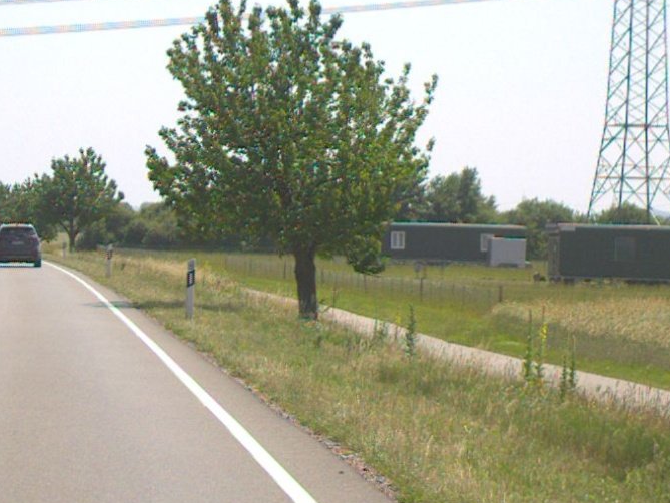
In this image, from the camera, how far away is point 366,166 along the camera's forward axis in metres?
69.7

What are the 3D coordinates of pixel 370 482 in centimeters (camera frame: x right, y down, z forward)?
(21, 140, 2088)

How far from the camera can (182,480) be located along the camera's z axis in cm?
2076

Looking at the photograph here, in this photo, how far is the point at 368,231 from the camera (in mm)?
69459

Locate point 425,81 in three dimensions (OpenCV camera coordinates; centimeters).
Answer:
(186, -347, 7108)

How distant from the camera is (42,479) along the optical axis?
20.7 meters

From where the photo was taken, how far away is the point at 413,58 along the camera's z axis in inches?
2794

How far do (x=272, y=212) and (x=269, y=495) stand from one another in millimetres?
51321

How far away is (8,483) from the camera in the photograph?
2022cm

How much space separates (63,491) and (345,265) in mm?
51444

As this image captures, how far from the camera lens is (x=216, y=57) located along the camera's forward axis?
232ft

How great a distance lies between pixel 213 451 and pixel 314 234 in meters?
46.0

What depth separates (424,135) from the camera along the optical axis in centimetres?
6963

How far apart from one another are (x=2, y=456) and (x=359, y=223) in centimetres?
4612

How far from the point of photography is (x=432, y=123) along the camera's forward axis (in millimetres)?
71034

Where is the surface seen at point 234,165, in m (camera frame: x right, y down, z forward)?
(-2.02, -1.72, 69.18)
